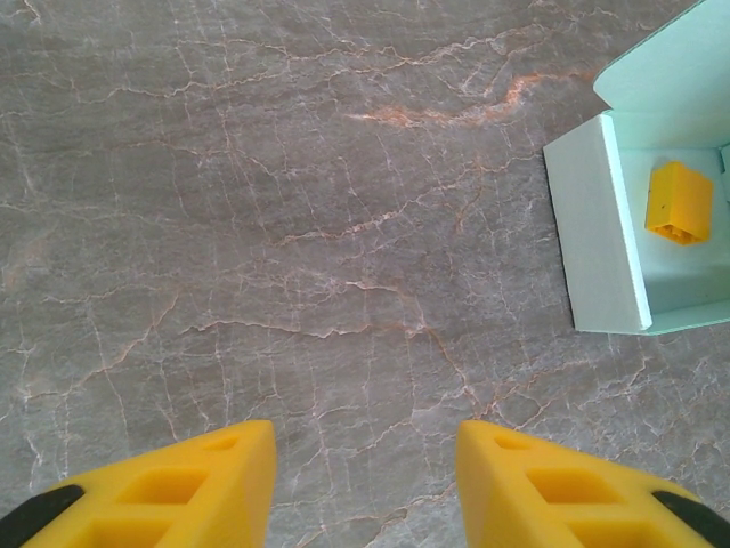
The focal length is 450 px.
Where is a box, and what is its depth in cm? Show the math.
Location: (634, 282)
Edge pixels: (637, 46), (637, 332)
Apparent span = 332 - 46 = 286 px
Physical span: about 12.0 cm
Depth = focal length * physical span / apparent span = 450 * 12.0 / 286 = 18.9 cm
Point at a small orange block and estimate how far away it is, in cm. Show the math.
Location: (680, 193)
Edge pixels: (676, 243), (684, 165)
Apparent span = sqrt((684 - 676)^2 + (243 - 165)^2) = 78 px
Physical span: about 4.4 cm
Depth = focal length * physical span / apparent span = 450 * 4.4 / 78 = 25.4 cm
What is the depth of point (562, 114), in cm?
25.5
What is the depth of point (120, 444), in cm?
16.1
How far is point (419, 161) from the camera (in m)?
0.219
